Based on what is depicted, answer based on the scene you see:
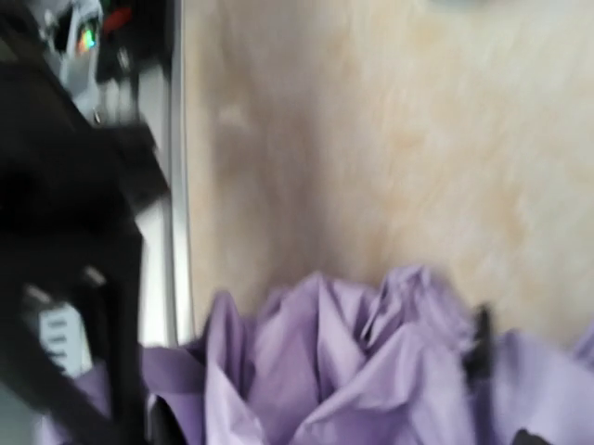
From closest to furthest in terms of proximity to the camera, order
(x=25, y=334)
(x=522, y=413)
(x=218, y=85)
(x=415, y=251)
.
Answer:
(x=25, y=334) → (x=522, y=413) → (x=415, y=251) → (x=218, y=85)

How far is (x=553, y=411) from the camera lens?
0.580 ft

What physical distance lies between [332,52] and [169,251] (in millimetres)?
169

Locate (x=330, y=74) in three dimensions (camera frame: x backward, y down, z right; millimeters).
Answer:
(-298, -96, 25)

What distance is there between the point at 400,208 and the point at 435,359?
88mm

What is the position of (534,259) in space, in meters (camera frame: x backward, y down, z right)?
(-0.225, 0.018, 0.123)

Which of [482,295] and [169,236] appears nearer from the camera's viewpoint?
[482,295]

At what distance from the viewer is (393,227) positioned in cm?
25.6

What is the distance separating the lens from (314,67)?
0.304 m

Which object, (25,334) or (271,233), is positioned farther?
(271,233)

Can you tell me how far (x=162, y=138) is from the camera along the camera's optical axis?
0.330m

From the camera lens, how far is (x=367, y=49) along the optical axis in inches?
11.57

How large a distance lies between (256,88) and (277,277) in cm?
13.2

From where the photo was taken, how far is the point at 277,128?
0.984 ft

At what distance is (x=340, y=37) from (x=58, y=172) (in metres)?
0.231

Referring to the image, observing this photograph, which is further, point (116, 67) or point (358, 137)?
point (116, 67)

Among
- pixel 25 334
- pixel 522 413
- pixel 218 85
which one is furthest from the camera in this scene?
pixel 218 85

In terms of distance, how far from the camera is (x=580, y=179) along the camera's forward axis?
8.94 inches

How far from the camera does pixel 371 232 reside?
25.9 centimetres

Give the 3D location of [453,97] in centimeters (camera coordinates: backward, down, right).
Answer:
(-26.4, -7.3, 9.4)

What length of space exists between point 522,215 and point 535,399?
0.096m

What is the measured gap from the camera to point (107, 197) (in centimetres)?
14.1

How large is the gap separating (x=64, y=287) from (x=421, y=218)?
0.183m
